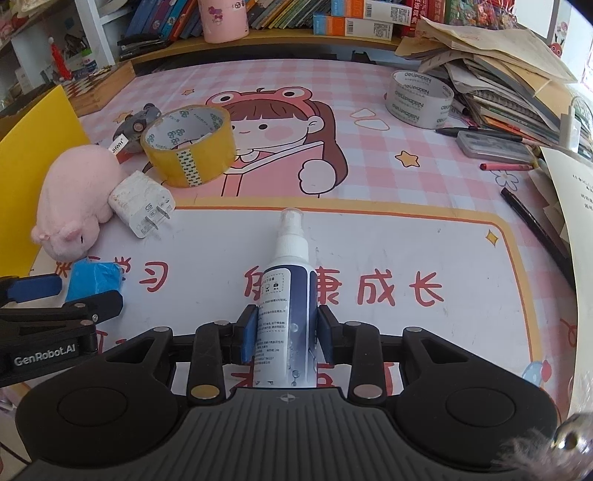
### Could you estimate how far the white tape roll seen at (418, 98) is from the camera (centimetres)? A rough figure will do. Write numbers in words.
Twenty-five centimetres

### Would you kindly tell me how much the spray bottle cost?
Sorry, the photo can't show that.

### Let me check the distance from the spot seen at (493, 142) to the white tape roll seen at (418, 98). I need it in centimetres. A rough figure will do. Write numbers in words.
Eleven centimetres

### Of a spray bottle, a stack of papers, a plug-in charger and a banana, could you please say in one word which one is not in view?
Banana

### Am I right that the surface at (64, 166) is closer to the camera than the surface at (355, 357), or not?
No

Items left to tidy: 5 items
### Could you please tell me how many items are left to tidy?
5 items

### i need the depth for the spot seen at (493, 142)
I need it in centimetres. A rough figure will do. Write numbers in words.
Twenty-five centimetres

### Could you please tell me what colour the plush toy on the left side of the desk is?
The plush toy is pink.

